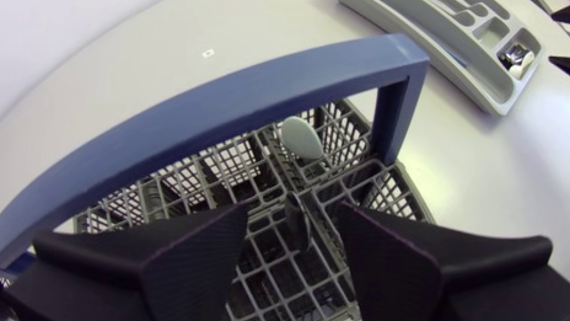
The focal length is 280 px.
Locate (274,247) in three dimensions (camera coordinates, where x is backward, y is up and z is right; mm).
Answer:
(-151, -49, -6)

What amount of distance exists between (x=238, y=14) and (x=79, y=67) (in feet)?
1.137

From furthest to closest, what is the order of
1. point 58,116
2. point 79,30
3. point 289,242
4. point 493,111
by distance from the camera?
point 79,30, point 58,116, point 493,111, point 289,242

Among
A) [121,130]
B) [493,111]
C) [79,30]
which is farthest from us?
[79,30]

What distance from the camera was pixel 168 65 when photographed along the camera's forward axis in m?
0.391

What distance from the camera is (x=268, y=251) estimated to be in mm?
150

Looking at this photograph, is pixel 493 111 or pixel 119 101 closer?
pixel 493 111

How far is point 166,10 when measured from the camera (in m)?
0.473

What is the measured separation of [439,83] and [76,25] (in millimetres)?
698

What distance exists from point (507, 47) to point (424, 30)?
0.160 metres

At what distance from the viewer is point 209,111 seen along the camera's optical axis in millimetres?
72

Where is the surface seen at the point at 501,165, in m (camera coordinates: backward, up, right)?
(-0.271, -0.012, 0.269)

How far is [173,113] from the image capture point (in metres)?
0.072

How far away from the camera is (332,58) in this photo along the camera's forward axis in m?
0.083

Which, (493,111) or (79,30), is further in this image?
(79,30)

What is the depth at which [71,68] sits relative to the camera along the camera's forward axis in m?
0.431

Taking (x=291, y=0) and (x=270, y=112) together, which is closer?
(x=270, y=112)

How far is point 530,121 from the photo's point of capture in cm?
29.3

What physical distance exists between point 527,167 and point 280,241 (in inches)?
13.48

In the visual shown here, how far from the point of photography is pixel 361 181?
0.164 m

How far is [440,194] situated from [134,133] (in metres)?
0.291

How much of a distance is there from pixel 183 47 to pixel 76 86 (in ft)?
0.757

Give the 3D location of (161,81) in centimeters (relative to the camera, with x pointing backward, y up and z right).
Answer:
(-37.6, 11.5, -18.6)
